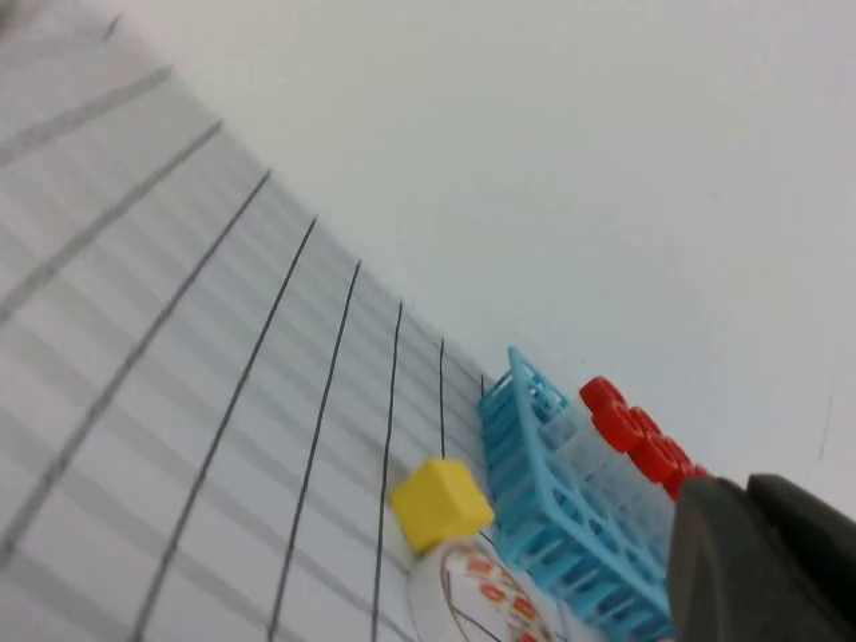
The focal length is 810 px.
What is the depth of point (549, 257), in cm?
65.2
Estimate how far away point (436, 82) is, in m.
0.592
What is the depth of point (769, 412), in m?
0.720
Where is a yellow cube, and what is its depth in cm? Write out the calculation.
Pixel: (438, 504)
Opposite edges: (400, 522), (476, 484)
Size in pixels = √((476 - 400)² + (522 - 484)²) = 85 px
True size ≈ 4.7 cm
Distance = focal length × true size / size in pixels = 810 × 4.7 / 85 = 44.8 cm
